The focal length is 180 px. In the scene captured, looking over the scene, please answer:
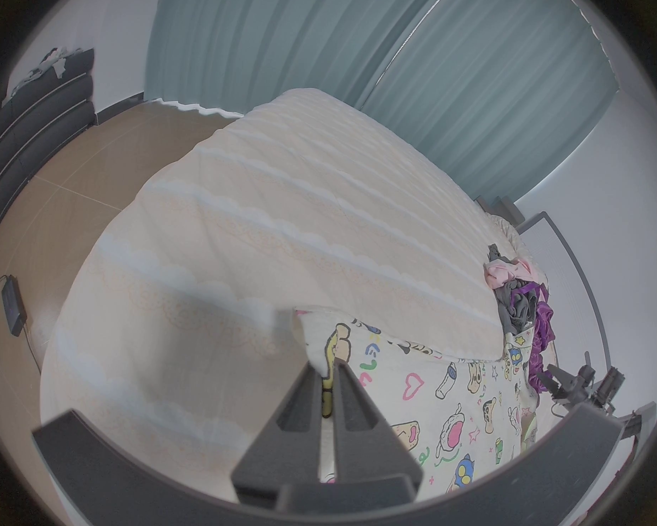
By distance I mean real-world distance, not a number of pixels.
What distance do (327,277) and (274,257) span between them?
0.150 ft

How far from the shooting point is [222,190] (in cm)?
14.9

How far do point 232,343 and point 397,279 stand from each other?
0.536 feet

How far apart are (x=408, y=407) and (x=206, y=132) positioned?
1.40 m

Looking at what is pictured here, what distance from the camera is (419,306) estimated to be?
18.6 cm

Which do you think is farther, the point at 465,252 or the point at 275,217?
the point at 465,252

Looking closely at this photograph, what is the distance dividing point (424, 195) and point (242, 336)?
466 mm

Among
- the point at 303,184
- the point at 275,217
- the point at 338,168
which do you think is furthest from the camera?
the point at 338,168

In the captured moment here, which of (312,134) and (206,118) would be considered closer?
(312,134)

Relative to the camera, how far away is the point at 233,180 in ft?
0.53

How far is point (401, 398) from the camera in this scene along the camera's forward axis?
0.10 m

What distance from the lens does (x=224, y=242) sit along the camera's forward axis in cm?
12.6

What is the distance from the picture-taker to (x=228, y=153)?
7.13 inches

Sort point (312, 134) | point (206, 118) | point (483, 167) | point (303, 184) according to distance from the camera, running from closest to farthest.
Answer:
point (303, 184) → point (312, 134) → point (206, 118) → point (483, 167)

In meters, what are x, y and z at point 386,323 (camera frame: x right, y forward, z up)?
(0.051, 0.153, -0.053)

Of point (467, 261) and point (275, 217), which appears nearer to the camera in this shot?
point (275, 217)

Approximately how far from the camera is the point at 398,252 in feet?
0.72

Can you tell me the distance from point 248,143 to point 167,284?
0.675 ft

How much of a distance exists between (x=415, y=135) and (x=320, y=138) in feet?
3.82

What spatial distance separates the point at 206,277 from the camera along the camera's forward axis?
108mm

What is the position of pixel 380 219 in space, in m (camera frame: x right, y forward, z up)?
(0.070, 0.240, 0.059)

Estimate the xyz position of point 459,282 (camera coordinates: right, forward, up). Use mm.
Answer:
(216, 265, -31)

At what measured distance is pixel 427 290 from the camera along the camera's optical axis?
0.21 meters
